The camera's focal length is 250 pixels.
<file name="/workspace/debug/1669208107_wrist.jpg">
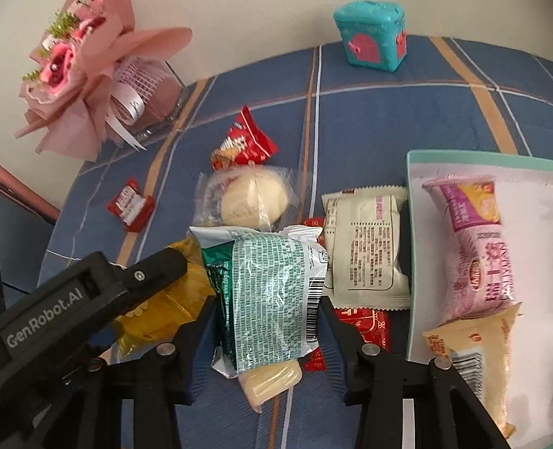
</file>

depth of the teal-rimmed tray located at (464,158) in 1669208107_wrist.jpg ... 146 mm
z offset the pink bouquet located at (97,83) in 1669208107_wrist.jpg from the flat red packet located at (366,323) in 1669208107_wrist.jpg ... 66 mm
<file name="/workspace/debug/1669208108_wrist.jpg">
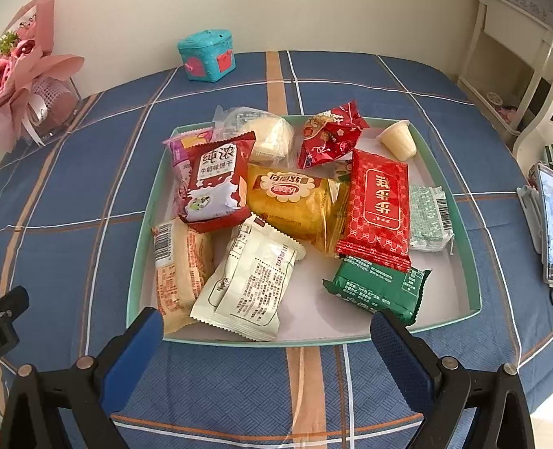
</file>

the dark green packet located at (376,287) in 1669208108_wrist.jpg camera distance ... 169 mm
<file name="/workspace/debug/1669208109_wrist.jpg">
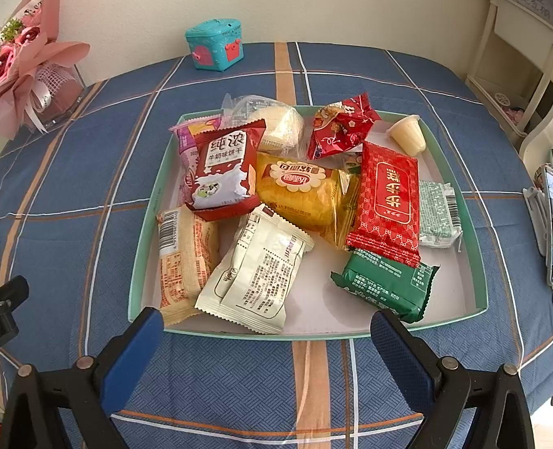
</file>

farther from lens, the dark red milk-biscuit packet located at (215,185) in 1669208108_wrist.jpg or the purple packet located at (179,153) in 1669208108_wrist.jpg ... the purple packet
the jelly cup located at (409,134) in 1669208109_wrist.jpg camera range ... 238 mm
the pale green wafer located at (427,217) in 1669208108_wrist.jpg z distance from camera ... 194 mm
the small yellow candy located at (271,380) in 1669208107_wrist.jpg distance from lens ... 131 mm
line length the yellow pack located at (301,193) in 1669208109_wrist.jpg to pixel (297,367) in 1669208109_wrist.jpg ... 129 mm
